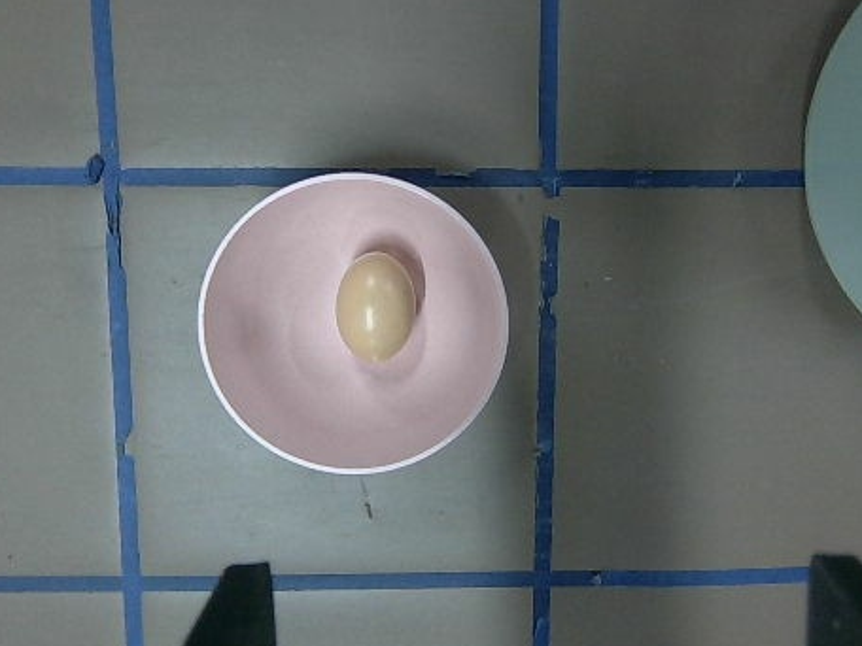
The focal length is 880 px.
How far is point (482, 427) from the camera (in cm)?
50.9
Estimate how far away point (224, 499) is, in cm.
50.9
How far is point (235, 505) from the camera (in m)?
0.510
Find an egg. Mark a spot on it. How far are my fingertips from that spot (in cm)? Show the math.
Where the fingertips would meet: at (534, 583), depth: about 16.0 cm
Egg: at (375, 299), depth: about 45.4 cm
Ahead = object depth - fingertip depth = 45.4 - 16.0 = 29.4 cm
Right of the fingertips: about -6.0 cm
Down from the fingertips: about -4.2 cm
Straight-line distance = sqrt(ahead^2 + right^2 + down^2) = sqrt(29.4^2 + (-6.0)^2 + (-4.2)^2) = 30.3 cm
